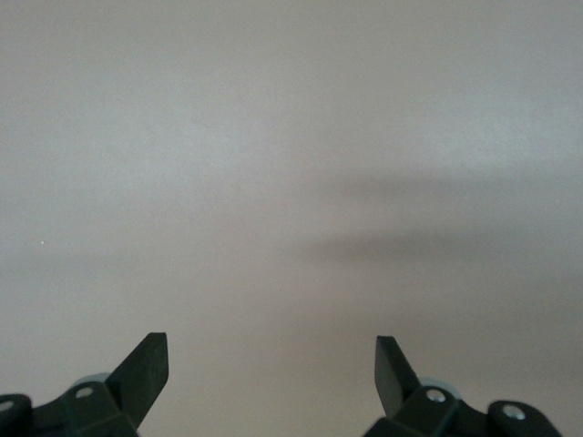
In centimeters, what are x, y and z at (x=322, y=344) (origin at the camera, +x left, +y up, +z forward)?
(-4.5, -19.3, 55.7)

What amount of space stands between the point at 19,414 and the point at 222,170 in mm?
438

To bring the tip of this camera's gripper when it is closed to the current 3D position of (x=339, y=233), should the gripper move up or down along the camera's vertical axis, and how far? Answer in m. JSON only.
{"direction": "up", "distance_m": 0.046}

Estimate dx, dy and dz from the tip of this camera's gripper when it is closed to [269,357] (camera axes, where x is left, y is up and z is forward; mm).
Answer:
(30, -152, 396)

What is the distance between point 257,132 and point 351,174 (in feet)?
0.485

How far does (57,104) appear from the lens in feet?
1.632

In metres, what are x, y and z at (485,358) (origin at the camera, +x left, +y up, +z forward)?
(-0.307, -0.218, 0.561)

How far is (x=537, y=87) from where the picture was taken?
495mm

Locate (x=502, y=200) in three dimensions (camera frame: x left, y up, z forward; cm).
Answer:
(-30.9, 3.2, 52.0)

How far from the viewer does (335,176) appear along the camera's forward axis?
1.687 feet

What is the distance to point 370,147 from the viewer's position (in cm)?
50.8

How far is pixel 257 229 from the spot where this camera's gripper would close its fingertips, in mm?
369

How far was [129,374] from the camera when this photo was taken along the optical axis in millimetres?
116

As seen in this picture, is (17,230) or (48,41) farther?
(17,230)

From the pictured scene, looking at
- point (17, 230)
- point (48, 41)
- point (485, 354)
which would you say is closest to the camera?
point (48, 41)

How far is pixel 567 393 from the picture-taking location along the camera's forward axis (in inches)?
22.52

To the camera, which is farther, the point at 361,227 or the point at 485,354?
the point at 485,354

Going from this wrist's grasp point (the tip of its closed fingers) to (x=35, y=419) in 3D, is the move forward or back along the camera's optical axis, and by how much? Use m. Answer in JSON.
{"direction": "back", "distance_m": 0.065}

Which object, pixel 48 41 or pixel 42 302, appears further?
pixel 42 302

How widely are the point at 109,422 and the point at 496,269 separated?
1.891ft

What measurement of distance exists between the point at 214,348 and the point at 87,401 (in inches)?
19.13

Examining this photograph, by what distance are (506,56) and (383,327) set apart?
43.1 cm

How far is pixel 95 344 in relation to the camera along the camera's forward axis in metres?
0.556

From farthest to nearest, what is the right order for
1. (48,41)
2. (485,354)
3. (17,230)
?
(485,354)
(17,230)
(48,41)

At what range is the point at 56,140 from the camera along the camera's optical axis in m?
0.506

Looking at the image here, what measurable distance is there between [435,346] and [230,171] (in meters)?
0.420

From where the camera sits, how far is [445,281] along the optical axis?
541mm
